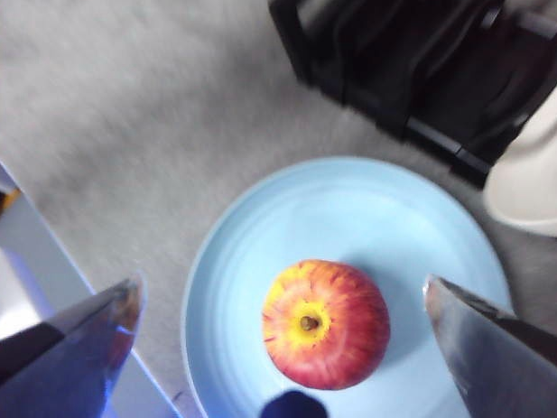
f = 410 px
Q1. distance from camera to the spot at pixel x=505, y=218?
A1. Maybe 18.3 centimeters.

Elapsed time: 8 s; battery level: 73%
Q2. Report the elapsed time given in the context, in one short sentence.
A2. The elapsed time is 8 s.

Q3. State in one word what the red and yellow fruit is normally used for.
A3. Eating

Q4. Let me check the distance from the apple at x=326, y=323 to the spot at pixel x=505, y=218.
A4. Close to 9.6 centimeters.

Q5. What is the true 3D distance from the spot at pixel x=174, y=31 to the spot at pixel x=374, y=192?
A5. Just about 26.5 centimeters.

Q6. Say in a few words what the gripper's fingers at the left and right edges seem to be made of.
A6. Shiny metal or plastic

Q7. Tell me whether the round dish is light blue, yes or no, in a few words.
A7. Yes, it's light blue.

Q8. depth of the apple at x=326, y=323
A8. I'd estimate 20.1 centimeters.

